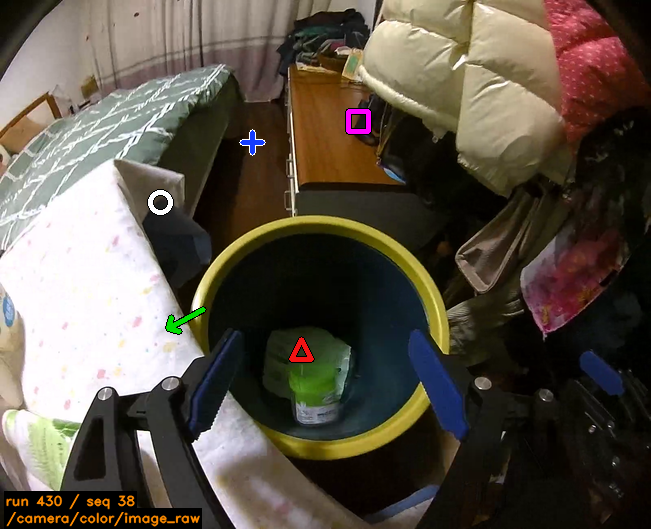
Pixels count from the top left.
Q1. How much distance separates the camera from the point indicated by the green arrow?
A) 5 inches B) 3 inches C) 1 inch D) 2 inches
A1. A

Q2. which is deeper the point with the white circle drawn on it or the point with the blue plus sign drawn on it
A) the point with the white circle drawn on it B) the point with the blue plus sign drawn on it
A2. B

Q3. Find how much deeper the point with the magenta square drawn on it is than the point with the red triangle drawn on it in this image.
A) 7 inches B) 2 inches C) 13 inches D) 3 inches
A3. C

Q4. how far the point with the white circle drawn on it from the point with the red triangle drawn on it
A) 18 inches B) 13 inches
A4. B

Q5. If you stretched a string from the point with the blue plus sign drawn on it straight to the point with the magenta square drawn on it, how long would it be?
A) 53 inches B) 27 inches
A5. A

